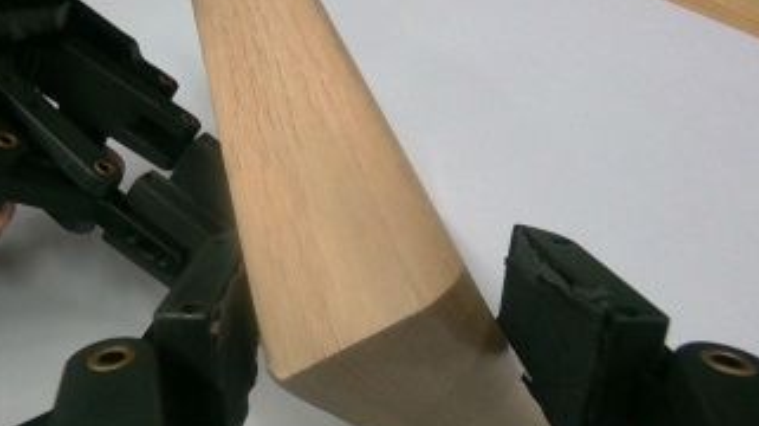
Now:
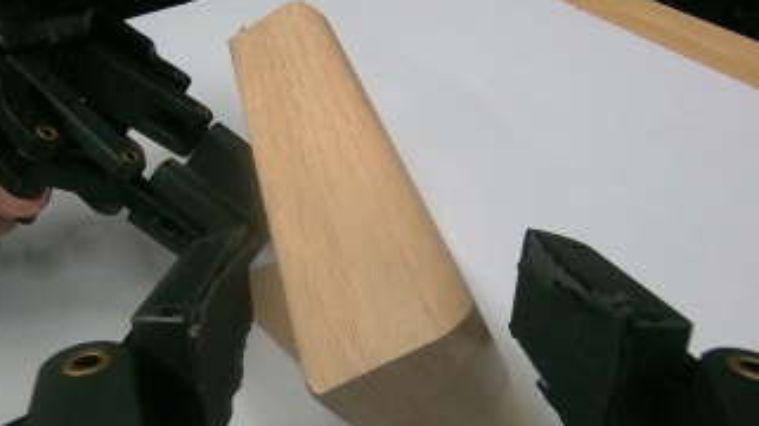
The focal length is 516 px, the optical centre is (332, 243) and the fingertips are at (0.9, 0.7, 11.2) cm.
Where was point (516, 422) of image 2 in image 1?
[515, 401]
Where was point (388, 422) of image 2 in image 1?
[372, 409]
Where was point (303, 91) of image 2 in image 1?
[269, 36]
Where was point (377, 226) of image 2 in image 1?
[349, 181]
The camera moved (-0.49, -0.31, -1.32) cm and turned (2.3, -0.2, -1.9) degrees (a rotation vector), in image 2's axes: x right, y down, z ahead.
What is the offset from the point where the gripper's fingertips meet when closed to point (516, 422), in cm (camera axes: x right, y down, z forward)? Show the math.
Same point in image 1: (515, 401)
Lens distortion: small
With the camera's turn undone = (515, 401) rotated by (-2.3, 0.2, 1.9) degrees = (514, 430)
Parallax in y = 430 - 422 = 8 px, too small to triangulate
Depth: about 12.5 cm
Right of the camera = (x - centre x) * depth / focal length = (516 - 332) * 12.5 / 516 = 4.5 cm
Down from the camera = (y - centre y) * depth / focal length = (422 - 243) * 12.5 / 516 = 4.3 cm
From the fingertips = (right, down, depth) - fingertips = (4.5, 4.3, 12.5) - (0.9, 0.7, 11.2) = (3.6, 3.6, 1.3) cm
Between the fingers? no
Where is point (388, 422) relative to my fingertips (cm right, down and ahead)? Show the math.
Same point in image 1: (372, 409)
Lens distortion: small
With the camera's turn undone = (372, 409) rotated by (-2.3, 0.2, 1.9) degrees = (368, 434)
Parallax in x = 368 - 388 = -20 px
Pixels from centre = 368 - 332 = 36 px
Depth = (focal length * move right - pixels from centre * move ahead) / parallax = (516 * (-0.49) - 36 * (-1.32)) / (-20) = (-252.84 - (-47.52)) / (-20) = -205.32 / (-20) = 10.3 cm
Right of the camera = (x - centre x) * depth / focal length = (388 - 332) * 10.3 / 516 = 1.1 cm
Down from the camera = (y - centre y) * depth / focal length = (422 - 243) * 10.3 / 516 = 3.6 cm
From the fingertips = (right, down, depth) - fingertips = (1.1, 3.6, 10.3) - (0.9, 0.7, 11.2) = (0.2, 2.9, -0.9) cm
Between the fingers? no
